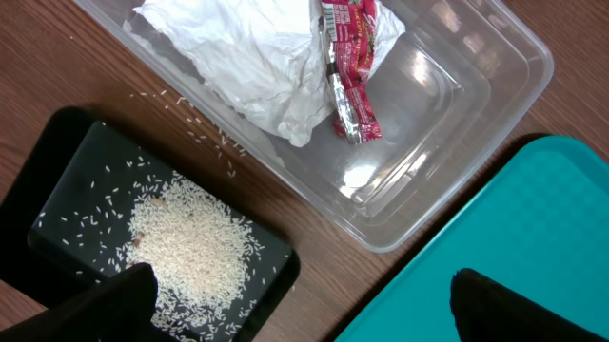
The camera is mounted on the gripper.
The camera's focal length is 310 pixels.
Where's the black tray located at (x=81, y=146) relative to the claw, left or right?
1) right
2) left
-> 2
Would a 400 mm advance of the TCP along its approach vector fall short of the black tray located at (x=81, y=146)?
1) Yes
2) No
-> 2
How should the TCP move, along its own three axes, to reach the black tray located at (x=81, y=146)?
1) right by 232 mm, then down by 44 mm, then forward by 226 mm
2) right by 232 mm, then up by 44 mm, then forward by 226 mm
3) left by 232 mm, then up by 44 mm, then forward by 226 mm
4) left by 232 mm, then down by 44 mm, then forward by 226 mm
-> 4
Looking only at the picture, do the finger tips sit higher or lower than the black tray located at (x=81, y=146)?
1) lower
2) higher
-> 1
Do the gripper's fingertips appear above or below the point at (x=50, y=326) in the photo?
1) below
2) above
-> 2
